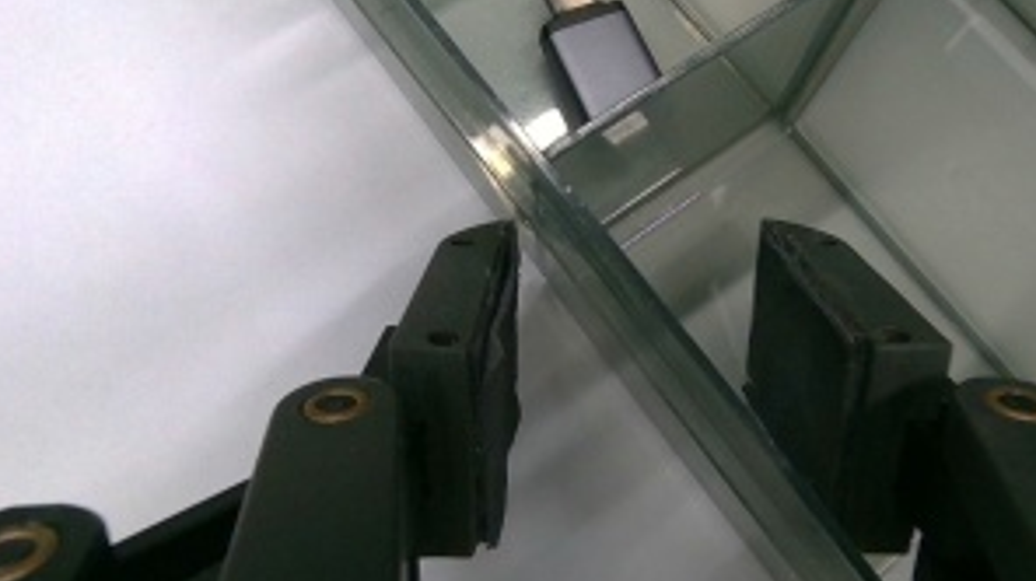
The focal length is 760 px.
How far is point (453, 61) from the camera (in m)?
0.074
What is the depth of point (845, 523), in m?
0.070
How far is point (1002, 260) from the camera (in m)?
0.098
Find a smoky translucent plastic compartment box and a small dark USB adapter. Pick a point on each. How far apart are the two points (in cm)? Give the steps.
Smoky translucent plastic compartment box: pixel (999, 68), depth ≈ 8.1 cm
Small dark USB adapter: pixel (600, 61), depth ≈ 11.4 cm
Offset across the image ≈ 4.3 cm
Depth offset = 11.4 - 8.1 = 3.3 cm
Straight-line distance = sqrt(offset across the image^2 + depth offset^2) = sqrt(4.3^2 + 3.3^2) = 5.4 cm
